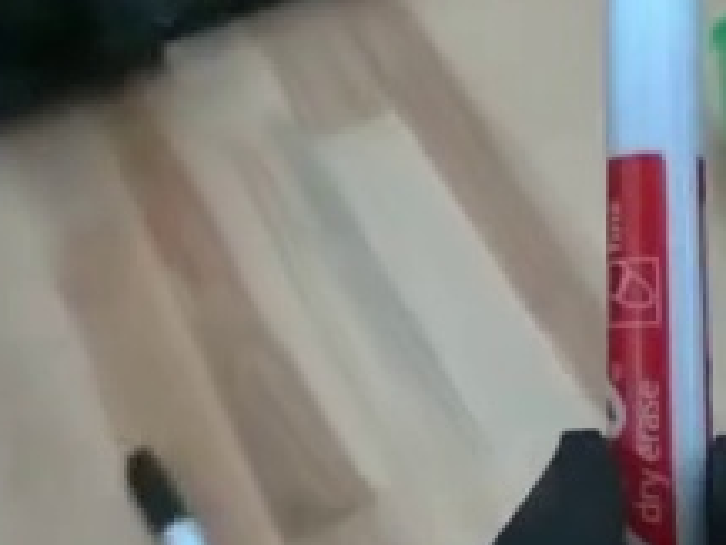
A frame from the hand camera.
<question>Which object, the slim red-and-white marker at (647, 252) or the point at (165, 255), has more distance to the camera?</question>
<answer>point at (165, 255)</answer>
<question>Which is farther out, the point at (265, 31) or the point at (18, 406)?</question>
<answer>point at (265, 31)</answer>
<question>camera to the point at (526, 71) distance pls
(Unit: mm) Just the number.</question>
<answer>544</answer>
